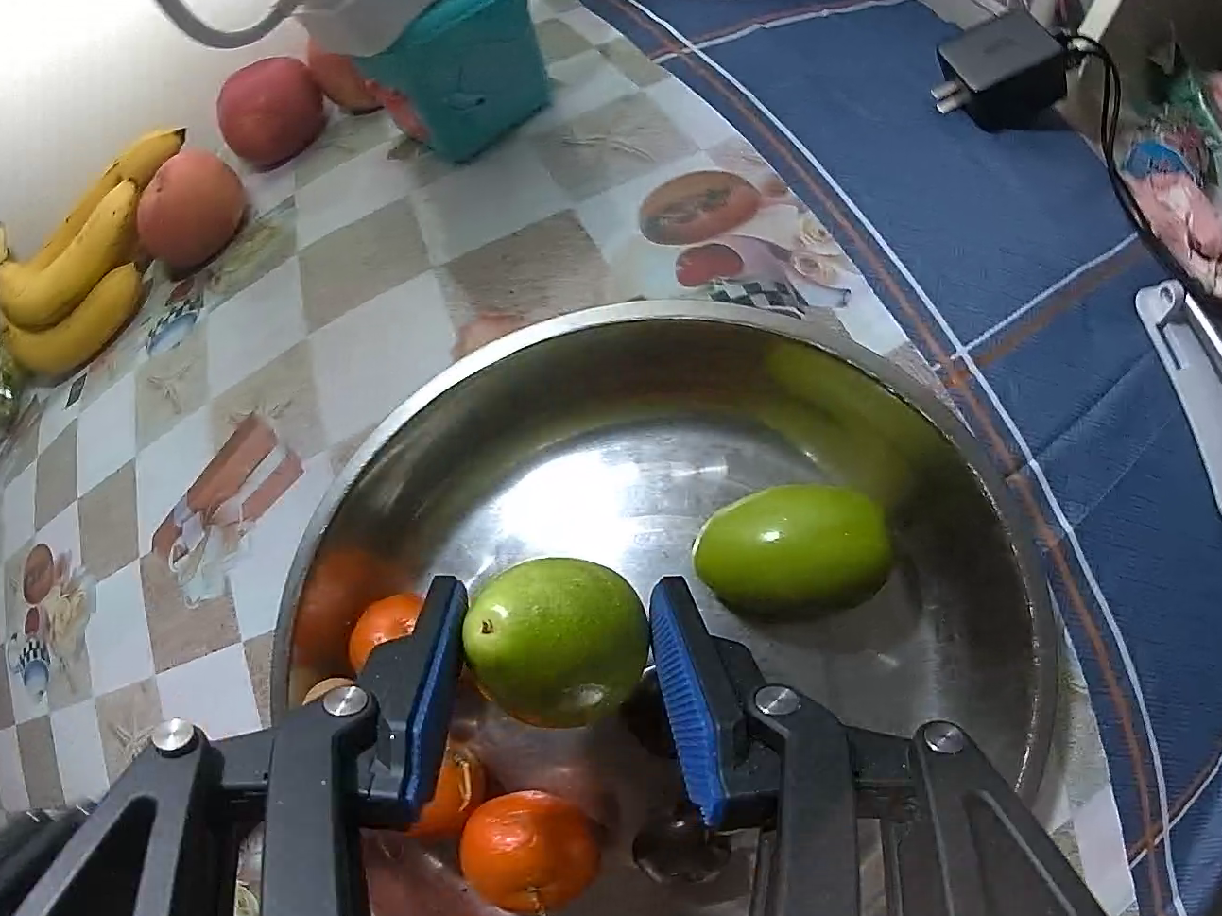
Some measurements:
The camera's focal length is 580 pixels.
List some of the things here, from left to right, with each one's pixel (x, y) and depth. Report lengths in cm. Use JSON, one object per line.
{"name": "yellow banana", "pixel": [95, 298], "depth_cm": 29.2}
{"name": "yellow banana", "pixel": [140, 162], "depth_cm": 28.3}
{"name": "red apple", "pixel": [193, 205], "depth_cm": 26.9}
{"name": "red apple", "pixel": [270, 110], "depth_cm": 28.7}
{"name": "red apple", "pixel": [336, 74], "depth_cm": 28.6}

